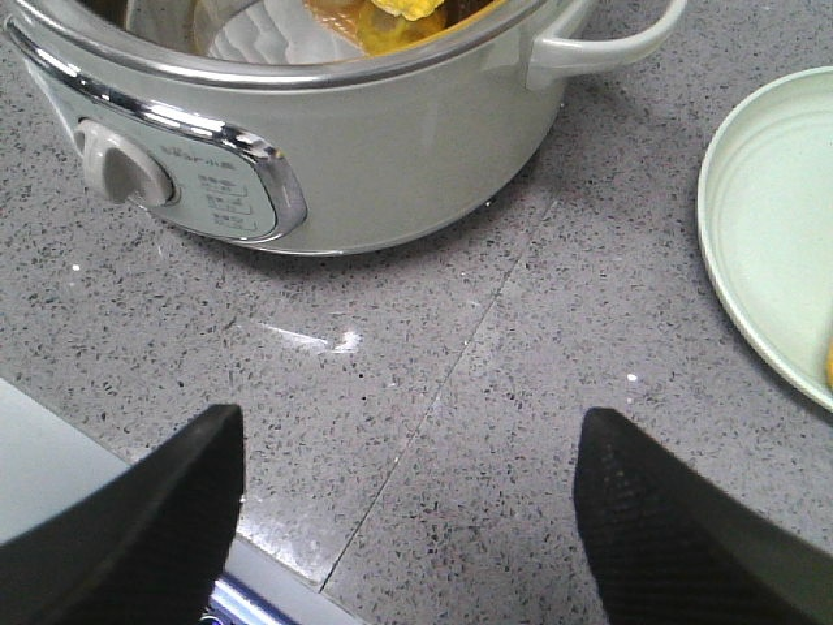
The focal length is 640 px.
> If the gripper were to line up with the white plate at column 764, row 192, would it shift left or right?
Right.
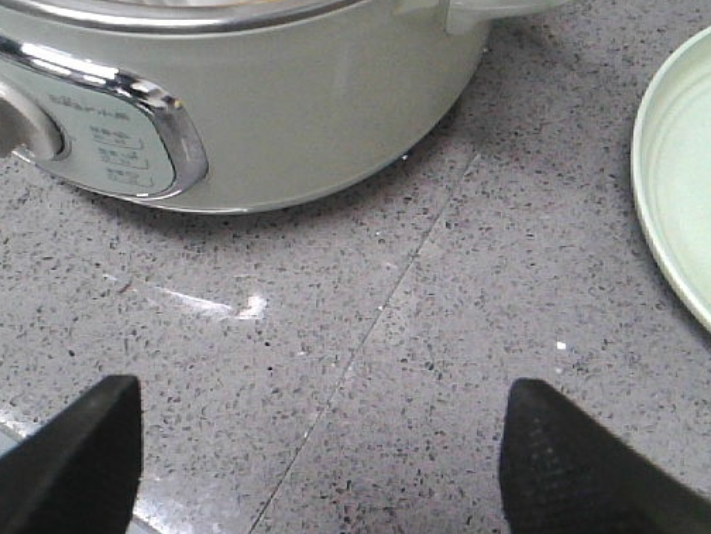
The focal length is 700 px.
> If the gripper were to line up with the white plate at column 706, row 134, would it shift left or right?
Right.
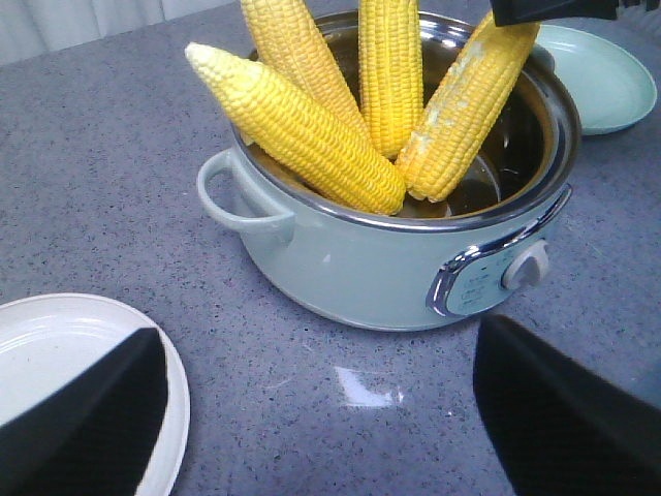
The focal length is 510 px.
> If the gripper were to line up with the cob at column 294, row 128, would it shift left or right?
Left.
